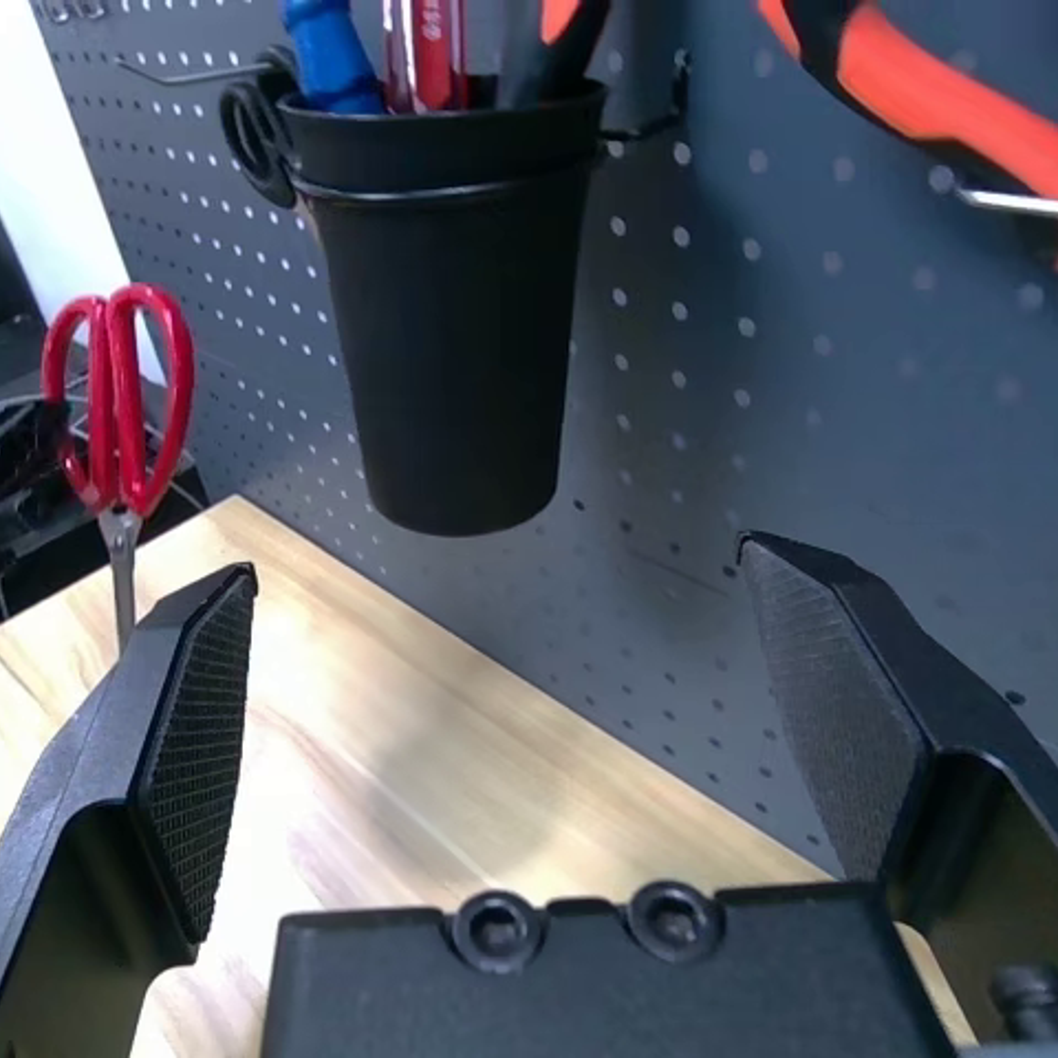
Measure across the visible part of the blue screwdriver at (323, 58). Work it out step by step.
Actual span ≈ 1.5 cm
Edge pixels: (299, 66), (363, 47)
Span in pixels = √((363 - 299)² + (66 - 47)²) = 67 px
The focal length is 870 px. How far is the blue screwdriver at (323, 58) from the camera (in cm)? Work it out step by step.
Depth = focal length · actual span / span in pixels = 870 · 1.5 / 67 = 19.5 cm
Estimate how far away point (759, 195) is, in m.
0.240
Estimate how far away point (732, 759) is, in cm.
36.1
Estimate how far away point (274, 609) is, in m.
0.514
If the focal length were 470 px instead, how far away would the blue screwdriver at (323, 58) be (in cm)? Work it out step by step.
Depth = focal length · actual span / span in pixels = 470 · 1.5 / 67 = 10.5 cm
